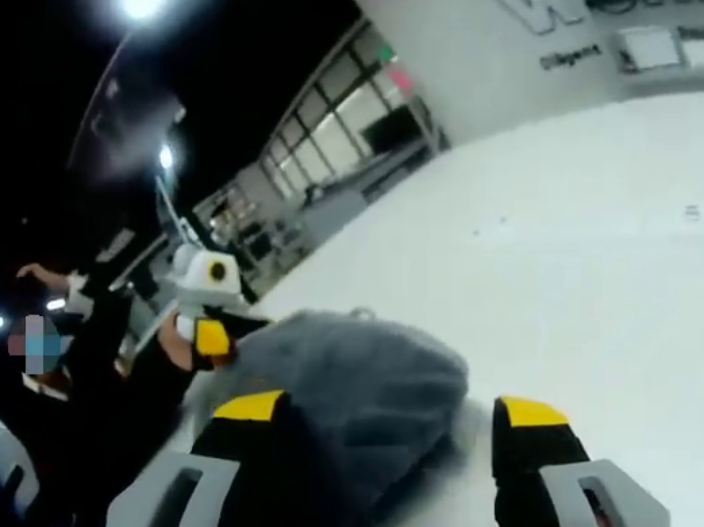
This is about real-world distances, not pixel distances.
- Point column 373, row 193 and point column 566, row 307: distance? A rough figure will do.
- 7 feet
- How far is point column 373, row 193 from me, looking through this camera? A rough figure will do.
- 7 feet
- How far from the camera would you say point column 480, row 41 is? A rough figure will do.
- 5 feet
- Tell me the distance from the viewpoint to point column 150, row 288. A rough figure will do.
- 11 feet
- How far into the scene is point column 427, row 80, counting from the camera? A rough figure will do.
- 7 feet
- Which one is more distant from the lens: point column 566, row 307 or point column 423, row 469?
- Point column 566, row 307
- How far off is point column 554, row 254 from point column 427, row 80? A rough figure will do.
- 9 feet
